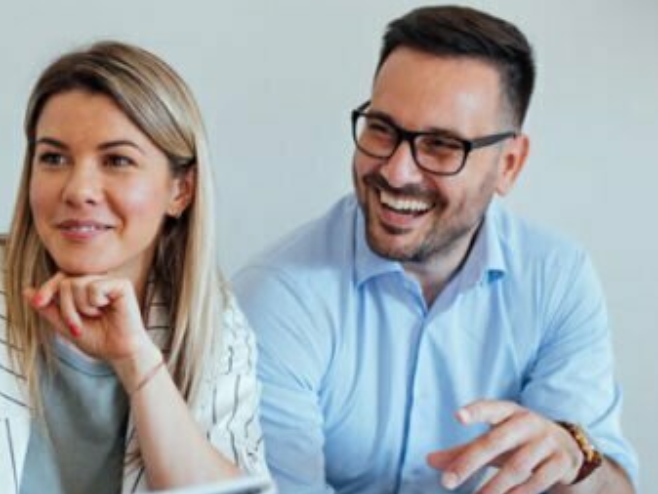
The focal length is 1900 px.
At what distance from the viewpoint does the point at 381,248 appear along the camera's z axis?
8.42ft

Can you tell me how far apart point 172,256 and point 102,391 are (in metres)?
0.21

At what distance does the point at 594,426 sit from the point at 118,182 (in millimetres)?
828

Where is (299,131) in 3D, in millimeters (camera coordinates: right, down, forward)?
(-53, -208, 3426)

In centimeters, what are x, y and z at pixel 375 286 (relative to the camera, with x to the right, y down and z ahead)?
(6, 5, 263)

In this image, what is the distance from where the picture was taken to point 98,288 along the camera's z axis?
1.99 metres

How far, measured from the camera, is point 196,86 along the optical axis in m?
3.47

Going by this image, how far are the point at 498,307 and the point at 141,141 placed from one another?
27.3 inches

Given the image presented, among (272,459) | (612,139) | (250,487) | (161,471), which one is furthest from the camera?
(612,139)

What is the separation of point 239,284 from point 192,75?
930 mm

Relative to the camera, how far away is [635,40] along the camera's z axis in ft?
10.8

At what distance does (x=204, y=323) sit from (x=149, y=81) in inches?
11.2

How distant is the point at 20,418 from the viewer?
2.00 meters

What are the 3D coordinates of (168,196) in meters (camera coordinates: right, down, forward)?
(-0.19, -0.06, 2.20)

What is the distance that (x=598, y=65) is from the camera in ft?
10.9

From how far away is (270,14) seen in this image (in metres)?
3.44

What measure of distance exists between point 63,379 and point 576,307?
0.86 m

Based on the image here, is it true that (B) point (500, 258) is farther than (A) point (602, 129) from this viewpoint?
No

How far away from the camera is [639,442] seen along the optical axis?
3.31 meters

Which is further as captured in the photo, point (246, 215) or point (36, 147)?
point (246, 215)

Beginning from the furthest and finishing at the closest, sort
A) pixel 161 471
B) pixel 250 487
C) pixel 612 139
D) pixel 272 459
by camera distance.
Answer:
pixel 612 139 → pixel 272 459 → pixel 161 471 → pixel 250 487

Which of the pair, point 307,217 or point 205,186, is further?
point 307,217

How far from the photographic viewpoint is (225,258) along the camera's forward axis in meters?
3.48
